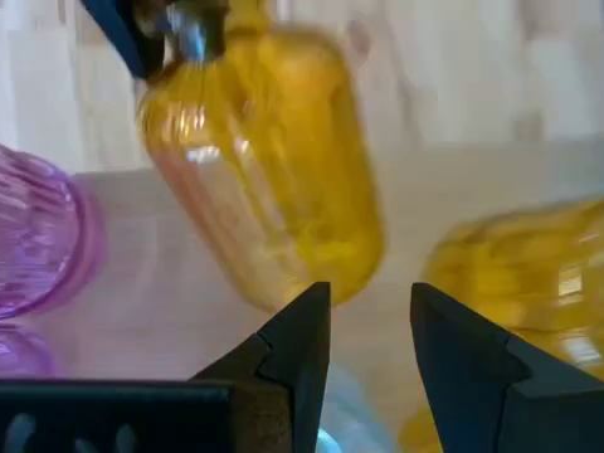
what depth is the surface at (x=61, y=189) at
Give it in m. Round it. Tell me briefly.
I'd estimate 0.16 m.
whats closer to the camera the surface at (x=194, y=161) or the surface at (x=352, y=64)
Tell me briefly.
It looks like the surface at (x=194, y=161) is nearer.
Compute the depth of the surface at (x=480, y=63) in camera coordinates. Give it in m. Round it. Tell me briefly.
0.36 m, roughly.
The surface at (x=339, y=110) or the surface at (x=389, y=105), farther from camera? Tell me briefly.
The surface at (x=389, y=105), by depth.
